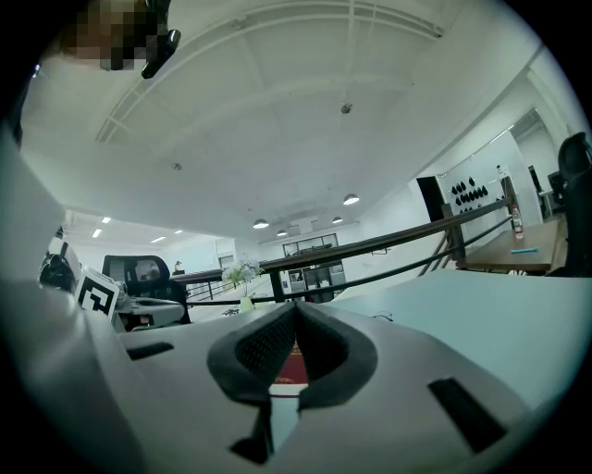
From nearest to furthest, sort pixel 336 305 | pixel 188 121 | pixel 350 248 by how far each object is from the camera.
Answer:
pixel 336 305 → pixel 350 248 → pixel 188 121

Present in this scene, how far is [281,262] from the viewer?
822 millimetres

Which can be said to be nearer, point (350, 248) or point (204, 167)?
point (350, 248)

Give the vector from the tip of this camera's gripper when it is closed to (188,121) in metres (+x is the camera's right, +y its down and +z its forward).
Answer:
(-1.698, -1.834, 1.399)

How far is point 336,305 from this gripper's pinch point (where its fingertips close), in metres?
0.618

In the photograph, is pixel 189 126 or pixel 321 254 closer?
pixel 321 254

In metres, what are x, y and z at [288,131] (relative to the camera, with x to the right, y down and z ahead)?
(-0.166, -2.085, 2.465)

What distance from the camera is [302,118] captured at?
7.335 feet

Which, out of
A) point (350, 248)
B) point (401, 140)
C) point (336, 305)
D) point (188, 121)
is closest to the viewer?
point (336, 305)

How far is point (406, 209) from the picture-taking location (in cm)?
331.8

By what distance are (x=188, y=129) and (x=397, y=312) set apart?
3.154m

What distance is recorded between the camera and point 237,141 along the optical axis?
7.446ft

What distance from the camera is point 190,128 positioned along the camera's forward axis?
161.5cm

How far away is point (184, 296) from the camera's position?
2.019 ft

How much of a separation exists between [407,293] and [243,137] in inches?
123.06

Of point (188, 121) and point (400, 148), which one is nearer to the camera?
point (188, 121)

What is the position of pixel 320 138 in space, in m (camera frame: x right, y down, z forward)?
(0.537, -2.135, 2.725)

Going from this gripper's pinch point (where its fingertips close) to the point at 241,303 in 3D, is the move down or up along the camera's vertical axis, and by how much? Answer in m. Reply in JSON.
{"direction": "down", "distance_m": 0.262}

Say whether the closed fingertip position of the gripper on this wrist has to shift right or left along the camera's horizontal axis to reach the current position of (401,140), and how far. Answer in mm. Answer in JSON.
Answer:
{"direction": "right", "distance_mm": 2285}

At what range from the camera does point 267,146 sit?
2.658 metres

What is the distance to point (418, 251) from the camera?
76.56 inches

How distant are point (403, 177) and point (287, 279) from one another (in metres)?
7.130

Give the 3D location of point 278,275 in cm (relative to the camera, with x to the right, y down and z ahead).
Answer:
(-10.7, 25.1, 83.6)

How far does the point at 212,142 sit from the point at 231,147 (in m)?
0.394

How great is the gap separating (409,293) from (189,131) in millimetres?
3221

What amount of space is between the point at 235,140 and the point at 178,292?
270.9 centimetres

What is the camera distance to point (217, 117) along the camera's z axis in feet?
5.540
